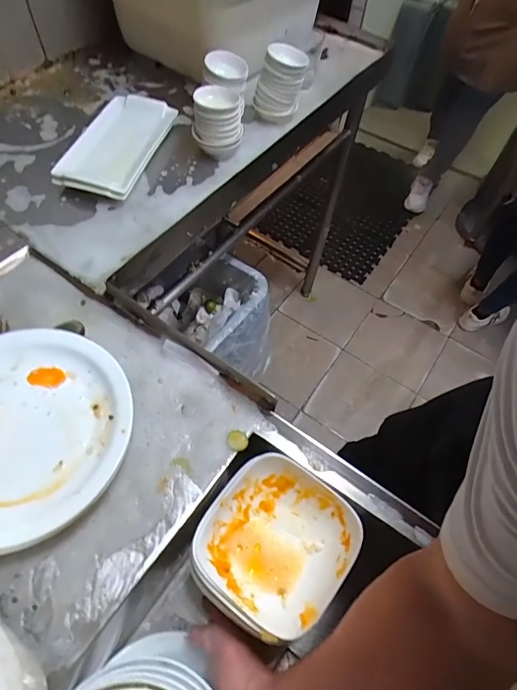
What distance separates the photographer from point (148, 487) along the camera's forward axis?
450 mm

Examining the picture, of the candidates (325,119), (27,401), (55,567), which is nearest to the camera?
(55,567)

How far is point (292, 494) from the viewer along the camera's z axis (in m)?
0.496

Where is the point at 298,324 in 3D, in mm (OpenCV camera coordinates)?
(155, -78, 1628)

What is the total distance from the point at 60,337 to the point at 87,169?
1.081 ft

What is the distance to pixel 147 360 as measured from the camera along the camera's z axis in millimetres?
532

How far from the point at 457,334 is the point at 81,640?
1.573m

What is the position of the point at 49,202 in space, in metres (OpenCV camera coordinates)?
(-0.331, -0.225, 0.662)

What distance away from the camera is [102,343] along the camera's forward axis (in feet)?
1.789

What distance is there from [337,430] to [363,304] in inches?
22.51

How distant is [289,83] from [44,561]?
806 millimetres

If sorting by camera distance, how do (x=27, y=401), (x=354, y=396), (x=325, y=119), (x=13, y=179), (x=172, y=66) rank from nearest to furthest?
(x=27, y=401) < (x=13, y=179) < (x=172, y=66) < (x=325, y=119) < (x=354, y=396)

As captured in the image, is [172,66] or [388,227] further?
[388,227]

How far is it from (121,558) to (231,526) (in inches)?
4.88

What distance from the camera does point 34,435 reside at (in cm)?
44.7

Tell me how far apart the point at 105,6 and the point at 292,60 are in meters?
0.452

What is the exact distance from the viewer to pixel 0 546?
0.377 m

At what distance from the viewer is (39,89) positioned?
0.831 meters

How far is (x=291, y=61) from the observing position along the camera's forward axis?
746 mm

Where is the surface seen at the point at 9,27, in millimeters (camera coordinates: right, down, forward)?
(-494, -628, 828)

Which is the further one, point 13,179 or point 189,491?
point 13,179

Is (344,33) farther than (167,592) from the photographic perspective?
Yes

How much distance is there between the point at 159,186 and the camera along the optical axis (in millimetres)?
689
